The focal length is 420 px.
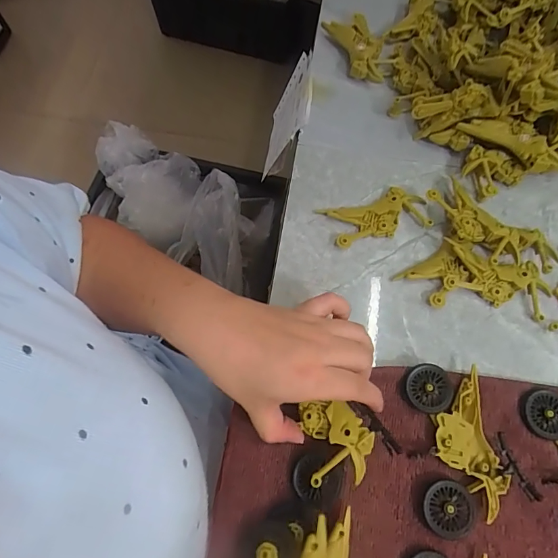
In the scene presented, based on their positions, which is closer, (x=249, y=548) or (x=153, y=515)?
(x=153, y=515)

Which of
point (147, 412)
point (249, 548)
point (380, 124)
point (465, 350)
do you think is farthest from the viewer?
point (380, 124)

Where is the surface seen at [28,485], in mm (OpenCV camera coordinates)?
(-111, 92, 190)

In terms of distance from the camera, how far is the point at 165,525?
23.8 centimetres

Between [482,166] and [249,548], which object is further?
[482,166]

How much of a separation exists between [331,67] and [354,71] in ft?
0.134

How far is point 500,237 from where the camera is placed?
36.3 centimetres

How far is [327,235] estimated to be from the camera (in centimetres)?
39.5

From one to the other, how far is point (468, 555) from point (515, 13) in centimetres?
53.6

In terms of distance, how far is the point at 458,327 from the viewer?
0.361 m

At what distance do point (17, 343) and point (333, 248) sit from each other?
260 mm

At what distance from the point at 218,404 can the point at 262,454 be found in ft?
0.551

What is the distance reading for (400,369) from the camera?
1.097ft

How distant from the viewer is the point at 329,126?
0.436 metres

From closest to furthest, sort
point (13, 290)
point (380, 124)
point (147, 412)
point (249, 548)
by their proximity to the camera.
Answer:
point (13, 290), point (147, 412), point (249, 548), point (380, 124)

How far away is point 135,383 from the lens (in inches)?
10.24

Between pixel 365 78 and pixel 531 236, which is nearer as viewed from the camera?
pixel 531 236

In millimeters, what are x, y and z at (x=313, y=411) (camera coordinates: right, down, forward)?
(26, 97, 307)

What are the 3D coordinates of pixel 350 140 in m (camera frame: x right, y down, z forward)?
(0.074, -0.144, 0.432)

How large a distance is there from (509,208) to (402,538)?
314mm

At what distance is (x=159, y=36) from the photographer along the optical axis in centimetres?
195.9

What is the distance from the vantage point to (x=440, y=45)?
0.446 metres

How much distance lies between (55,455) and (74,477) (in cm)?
1.4
